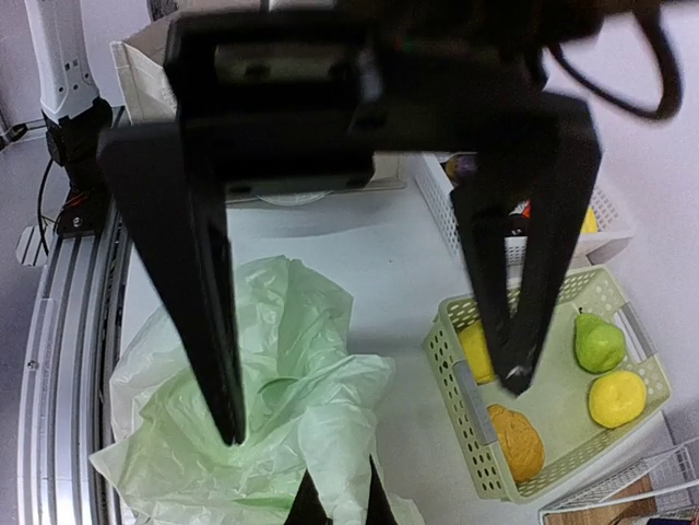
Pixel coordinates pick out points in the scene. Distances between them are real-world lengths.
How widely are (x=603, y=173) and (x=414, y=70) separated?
2.089 feet

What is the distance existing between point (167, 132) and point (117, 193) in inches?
0.64

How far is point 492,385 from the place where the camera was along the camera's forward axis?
39.1cm

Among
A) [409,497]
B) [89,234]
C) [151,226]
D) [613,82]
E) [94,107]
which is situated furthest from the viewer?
[613,82]

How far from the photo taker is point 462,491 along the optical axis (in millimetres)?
317

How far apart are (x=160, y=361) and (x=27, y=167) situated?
55.1 centimetres

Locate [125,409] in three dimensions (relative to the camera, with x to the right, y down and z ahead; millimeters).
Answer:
(-129, 87, 186)

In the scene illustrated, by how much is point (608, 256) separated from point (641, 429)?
294 millimetres

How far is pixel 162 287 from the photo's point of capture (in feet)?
0.243

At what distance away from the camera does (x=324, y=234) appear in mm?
488

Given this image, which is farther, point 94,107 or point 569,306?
point 569,306

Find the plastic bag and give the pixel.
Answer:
[273, 372]

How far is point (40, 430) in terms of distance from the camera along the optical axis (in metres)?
0.266

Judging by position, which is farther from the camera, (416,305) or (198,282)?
(416,305)

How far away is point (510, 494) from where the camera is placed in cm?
24.8

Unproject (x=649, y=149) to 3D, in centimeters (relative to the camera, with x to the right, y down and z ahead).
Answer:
(47.9, -17.7, 43.1)

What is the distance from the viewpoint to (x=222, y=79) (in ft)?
0.249

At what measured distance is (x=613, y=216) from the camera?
503 mm
